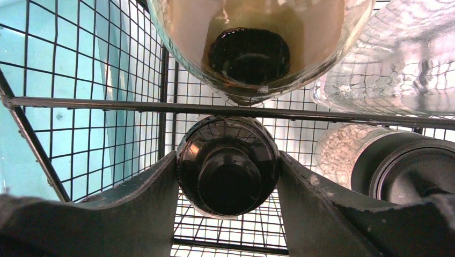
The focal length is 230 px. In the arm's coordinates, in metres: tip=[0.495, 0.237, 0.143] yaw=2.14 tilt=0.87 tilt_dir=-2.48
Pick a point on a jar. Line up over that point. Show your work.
Jar: at (230, 182)
Spot straight below the gripper: (228, 155)
Gap right in the image ≈ 0.006 m
Gap up in the image ≈ -0.005 m
Image right, in the arm's axes = (cos(yaw), sin(yaw)) = (cos(2.14), sin(2.14)) = (-0.539, 0.842)
Image up, in the arm's axes = (-sin(yaw), cos(yaw)) = (-0.842, -0.539)
Move = gap right * image right + gap up * image up = 0.006 * (-0.539, 0.842) + (-0.005) * (-0.842, -0.539) = (0.001, 0.008) m
Target = tip + move = (0.495, 0.237) + (0.001, 0.008) = (0.496, 0.245) m
Distance to move = sqrt(0.001^2 + 0.008^2) = 0.008 m
Already lined up (within 0.02 m)? 0.008 < 0.02, so yes
